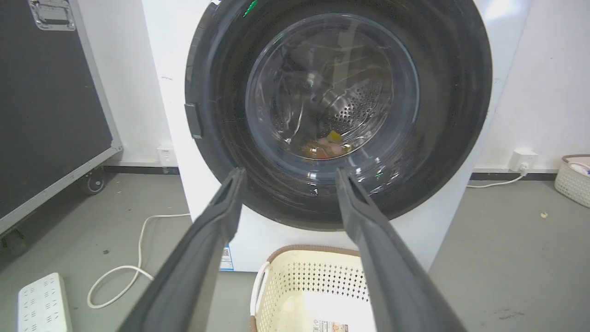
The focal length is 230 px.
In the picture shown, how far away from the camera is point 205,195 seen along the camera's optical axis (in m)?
0.51

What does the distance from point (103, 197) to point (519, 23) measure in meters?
1.45

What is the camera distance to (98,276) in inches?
25.25

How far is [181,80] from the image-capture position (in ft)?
1.29

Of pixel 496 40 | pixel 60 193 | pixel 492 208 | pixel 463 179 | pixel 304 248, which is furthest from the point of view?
pixel 60 193

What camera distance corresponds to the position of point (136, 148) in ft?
3.61

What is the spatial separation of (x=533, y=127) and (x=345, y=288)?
3.677 feet

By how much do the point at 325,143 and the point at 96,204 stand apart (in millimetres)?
1060

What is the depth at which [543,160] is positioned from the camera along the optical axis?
1.02 metres

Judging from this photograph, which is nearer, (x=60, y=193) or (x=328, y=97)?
(x=328, y=97)

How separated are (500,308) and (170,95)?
0.92 m

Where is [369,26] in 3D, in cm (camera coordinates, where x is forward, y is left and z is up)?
(34.6, -11.9, 21.1)

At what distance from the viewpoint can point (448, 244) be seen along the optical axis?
0.74 metres

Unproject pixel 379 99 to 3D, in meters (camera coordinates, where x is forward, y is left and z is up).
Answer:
(0.430, -0.164, 0.119)

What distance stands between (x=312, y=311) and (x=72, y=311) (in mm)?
628

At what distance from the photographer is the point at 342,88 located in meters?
0.43

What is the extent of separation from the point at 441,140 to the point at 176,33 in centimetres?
48.1

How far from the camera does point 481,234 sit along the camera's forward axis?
77.3cm

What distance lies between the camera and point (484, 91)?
33.2 cm

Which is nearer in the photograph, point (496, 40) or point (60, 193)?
point (496, 40)

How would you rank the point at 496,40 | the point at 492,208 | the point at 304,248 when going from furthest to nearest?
the point at 492,208, the point at 304,248, the point at 496,40

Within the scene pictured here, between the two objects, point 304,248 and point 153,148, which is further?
point 153,148

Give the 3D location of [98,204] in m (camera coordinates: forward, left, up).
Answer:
(0.950, 0.846, -0.184)
